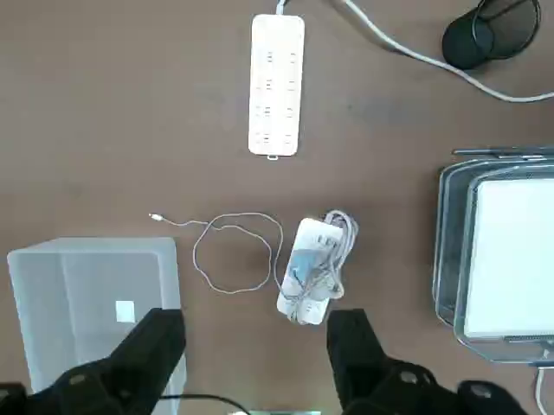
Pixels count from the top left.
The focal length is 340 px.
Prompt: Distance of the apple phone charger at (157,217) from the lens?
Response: Depth: 60.0 centimeters.

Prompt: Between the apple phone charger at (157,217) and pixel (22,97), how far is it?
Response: Just about 29.7 centimeters.

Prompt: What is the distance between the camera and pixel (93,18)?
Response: 52.9 centimeters from the camera.

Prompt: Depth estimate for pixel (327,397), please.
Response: 68.0 centimeters or so.

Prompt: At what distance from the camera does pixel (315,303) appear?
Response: About 58.3 centimeters from the camera.

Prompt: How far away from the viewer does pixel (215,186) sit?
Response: 58.6 centimeters or so.

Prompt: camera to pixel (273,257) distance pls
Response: I'd say 61.4 centimeters.

